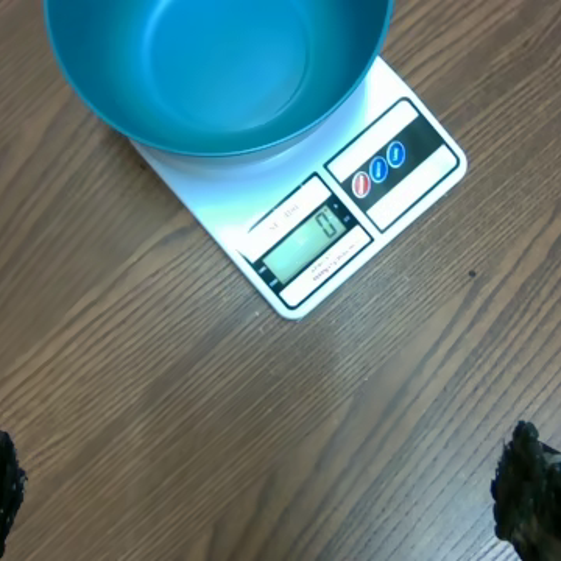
The end effector reaches the bean-filled blue bowl at (211, 77) with its fingertips after moving 0.033 meters left, 0.049 meters up and 0.258 meters forward.
The forward distance from the fingertips along the gripper's pointing direction to the display at (318, 232) is 0.223 meters.
The gap from the gripper tips to the scale at (301, 204) is around 0.233 meters.
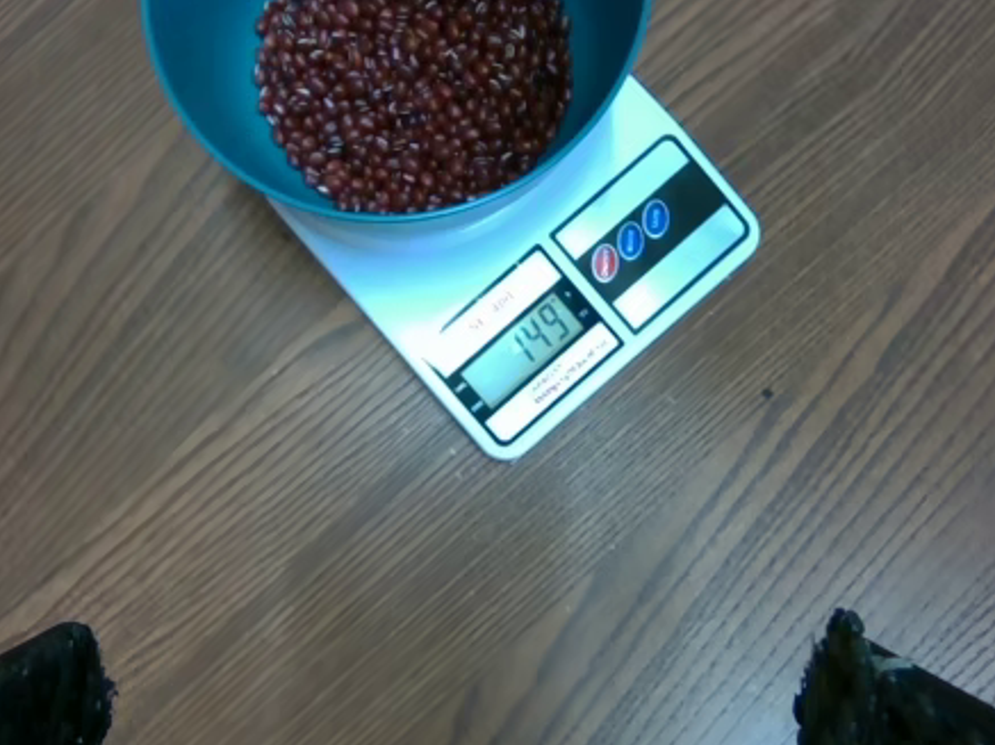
The end effector reaches the blue bowl at (203, 39) with its fingertips after moving 0.096 meters left, 0.074 meters up and 0.228 meters forward.
The forward distance from the fingertips along the gripper's pointing direction to the scale at (517, 292) is 0.231 meters.
The gap from the gripper tips to the display at (543, 333) is around 0.231 meters.
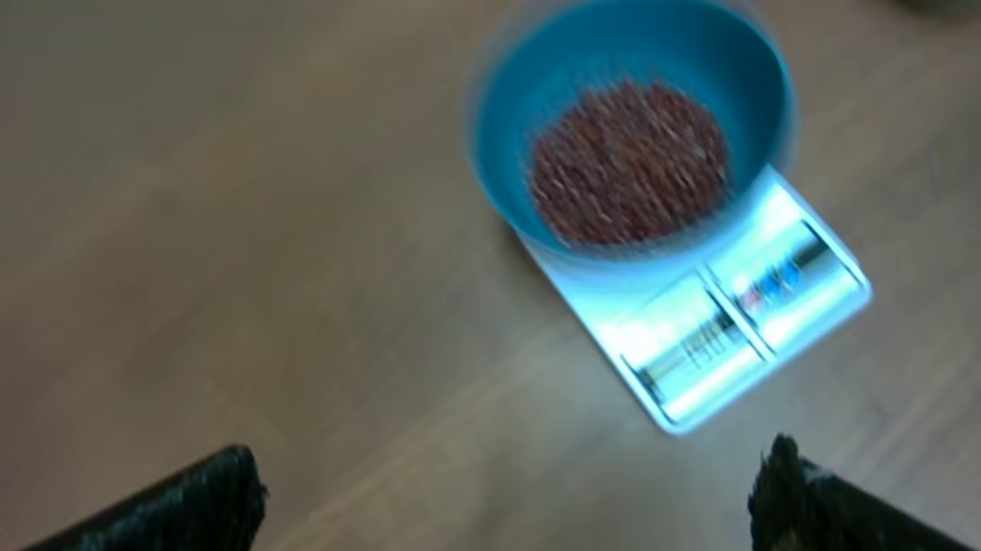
The end effector reaches the blue bowl at (682, 42) with its fingertips after moving 0.099 meters right, 0.069 meters up and 0.276 meters forward.
The forward distance from the fingertips along the gripper's pointing direction to the white rectangular scale at (699, 316) is 0.212 meters.
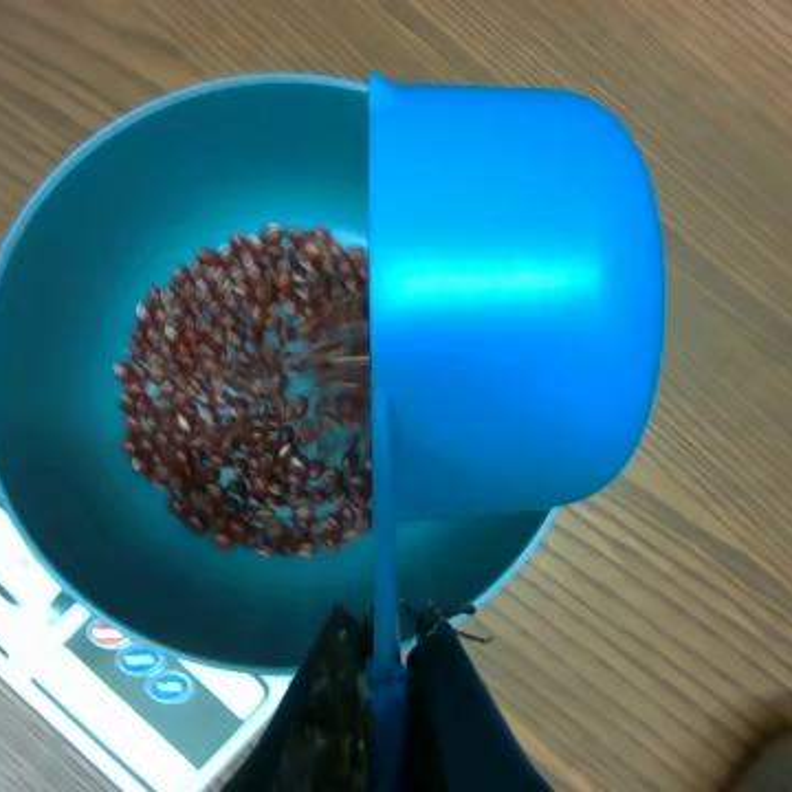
The end effector reaches the blue bowl at (234, 155) with its fingertips after moving 0.057 meters left, 0.046 meters up and 0.168 meters forward.
